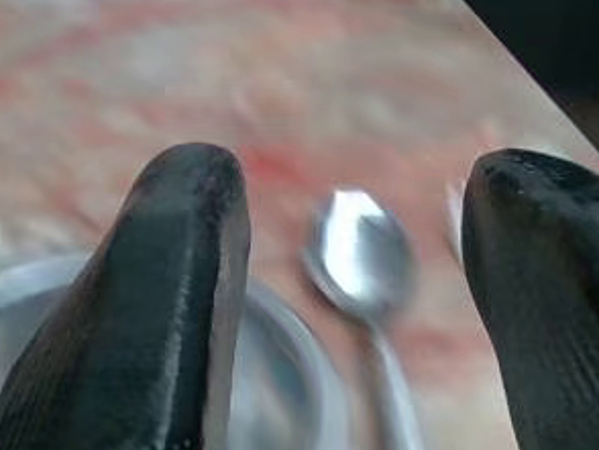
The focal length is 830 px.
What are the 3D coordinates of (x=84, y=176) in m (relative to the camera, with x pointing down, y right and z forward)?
(-0.023, -0.102, 0.379)

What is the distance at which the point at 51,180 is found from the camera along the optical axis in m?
0.375

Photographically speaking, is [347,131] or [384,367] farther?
[347,131]

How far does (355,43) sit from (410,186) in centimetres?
17.0

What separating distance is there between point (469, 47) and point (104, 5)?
0.821 ft

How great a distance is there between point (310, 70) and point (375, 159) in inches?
4.15

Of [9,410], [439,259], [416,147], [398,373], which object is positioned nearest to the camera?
[9,410]

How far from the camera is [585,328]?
2.84 inches

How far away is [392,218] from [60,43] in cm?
27.8

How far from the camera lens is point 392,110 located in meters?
0.451

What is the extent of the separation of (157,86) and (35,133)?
0.081 meters

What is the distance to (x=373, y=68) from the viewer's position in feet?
1.623

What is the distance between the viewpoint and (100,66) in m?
0.479

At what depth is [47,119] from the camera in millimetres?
422

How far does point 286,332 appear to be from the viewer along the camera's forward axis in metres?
0.255

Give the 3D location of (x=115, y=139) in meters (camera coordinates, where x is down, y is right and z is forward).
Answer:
(-0.044, -0.094, 0.409)

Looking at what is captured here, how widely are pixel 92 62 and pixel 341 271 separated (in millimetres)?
250

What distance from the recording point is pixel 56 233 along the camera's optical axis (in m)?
0.341

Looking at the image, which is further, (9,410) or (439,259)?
(439,259)

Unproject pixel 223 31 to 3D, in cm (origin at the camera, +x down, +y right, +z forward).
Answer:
(-12.8, -5.1, 53.1)

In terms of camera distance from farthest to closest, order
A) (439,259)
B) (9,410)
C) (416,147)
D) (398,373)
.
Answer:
(416,147) → (439,259) → (398,373) → (9,410)

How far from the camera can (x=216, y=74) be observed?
0.479 m
